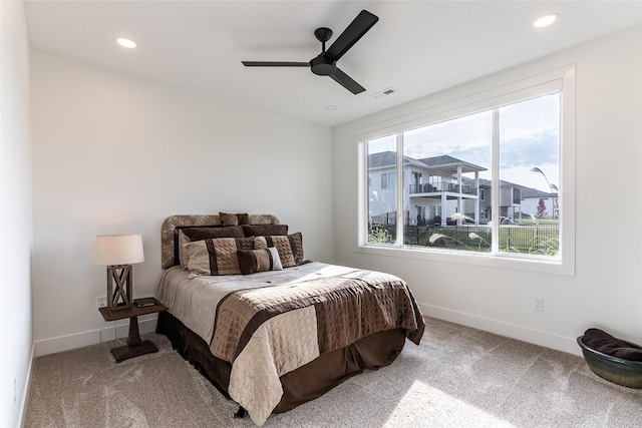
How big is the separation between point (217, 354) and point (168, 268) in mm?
1691

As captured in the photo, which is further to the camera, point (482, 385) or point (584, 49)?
point (584, 49)

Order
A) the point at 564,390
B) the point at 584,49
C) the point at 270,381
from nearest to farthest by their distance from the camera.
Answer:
the point at 270,381, the point at 564,390, the point at 584,49

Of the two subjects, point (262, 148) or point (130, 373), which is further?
point (262, 148)

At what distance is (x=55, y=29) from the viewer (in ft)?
8.08

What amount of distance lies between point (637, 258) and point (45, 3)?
4.68 m

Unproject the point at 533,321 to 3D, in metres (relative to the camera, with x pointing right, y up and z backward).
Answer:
(2.01, -1.02, -3.02)

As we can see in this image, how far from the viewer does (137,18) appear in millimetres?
2318

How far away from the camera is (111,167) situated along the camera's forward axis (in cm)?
311

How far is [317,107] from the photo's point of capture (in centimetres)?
421

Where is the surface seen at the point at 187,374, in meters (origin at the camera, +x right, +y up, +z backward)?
(-1.02, -1.22, -2.42)

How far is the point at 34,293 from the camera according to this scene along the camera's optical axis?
2.73 meters

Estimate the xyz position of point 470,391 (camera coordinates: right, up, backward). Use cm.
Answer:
(104, -123, -220)

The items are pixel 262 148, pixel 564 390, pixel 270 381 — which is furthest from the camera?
pixel 262 148

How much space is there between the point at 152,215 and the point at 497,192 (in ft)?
11.9

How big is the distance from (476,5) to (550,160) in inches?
64.8

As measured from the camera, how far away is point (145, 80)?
333 cm

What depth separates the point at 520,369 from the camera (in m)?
2.50

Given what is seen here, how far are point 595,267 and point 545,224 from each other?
1.74ft

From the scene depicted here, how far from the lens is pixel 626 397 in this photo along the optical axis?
6.91 ft

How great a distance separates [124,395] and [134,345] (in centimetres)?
75

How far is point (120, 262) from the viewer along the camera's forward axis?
8.68 ft

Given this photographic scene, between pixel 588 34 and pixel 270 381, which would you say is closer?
pixel 270 381
